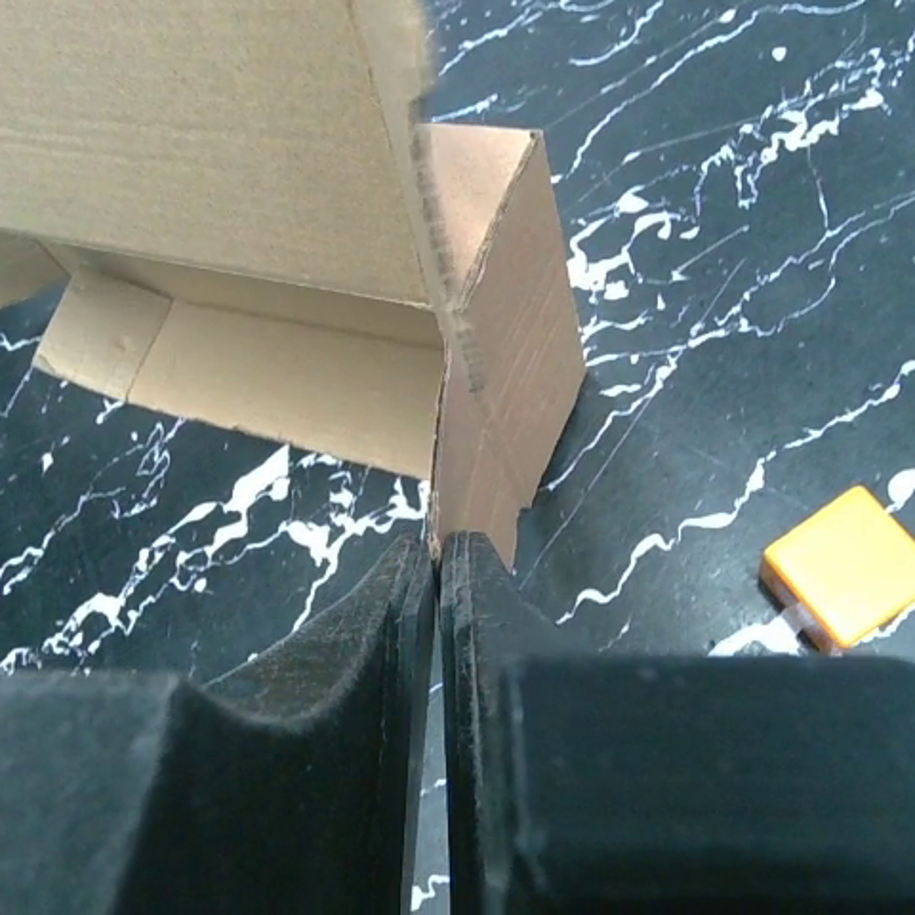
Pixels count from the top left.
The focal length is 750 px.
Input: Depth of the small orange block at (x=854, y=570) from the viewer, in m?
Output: 0.173 meters
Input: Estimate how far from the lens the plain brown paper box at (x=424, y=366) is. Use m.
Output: 0.252 meters
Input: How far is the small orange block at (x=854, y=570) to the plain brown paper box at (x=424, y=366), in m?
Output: 0.144 meters
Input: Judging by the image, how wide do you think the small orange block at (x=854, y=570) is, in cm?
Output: 2.9 centimeters
